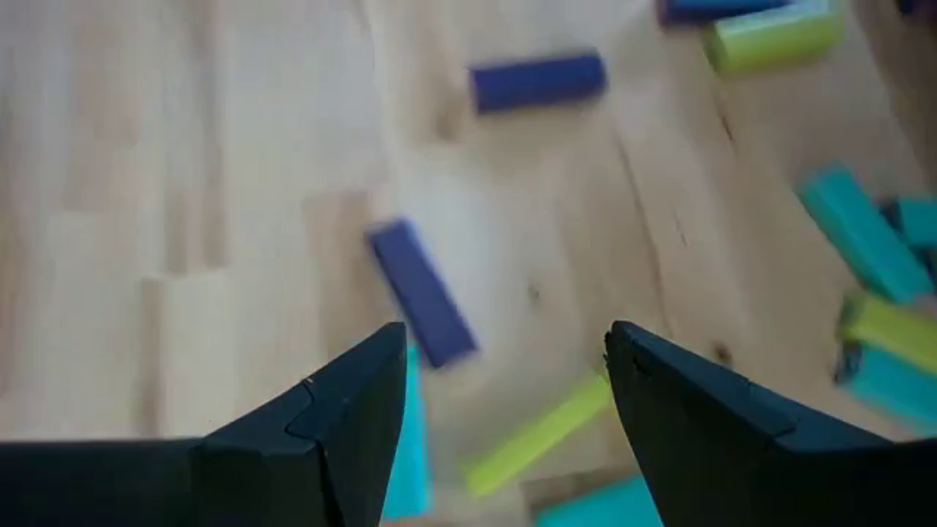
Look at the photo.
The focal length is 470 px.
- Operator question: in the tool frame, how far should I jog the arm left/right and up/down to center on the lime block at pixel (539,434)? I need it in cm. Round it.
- Go 2 cm to the right and 10 cm down.
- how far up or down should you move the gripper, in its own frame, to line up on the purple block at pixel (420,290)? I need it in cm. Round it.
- It's 4 cm down.
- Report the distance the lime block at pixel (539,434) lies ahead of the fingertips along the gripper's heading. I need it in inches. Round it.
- 3 in along the approach axis.
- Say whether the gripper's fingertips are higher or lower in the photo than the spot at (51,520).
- In the photo, the gripper's fingertips appear higher than the spot at (51,520).
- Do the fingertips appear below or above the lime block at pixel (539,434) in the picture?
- In the picture, the fingertips are above the lime block at pixel (539,434).
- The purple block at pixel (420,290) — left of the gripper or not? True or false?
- true
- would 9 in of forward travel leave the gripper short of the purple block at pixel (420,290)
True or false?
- false
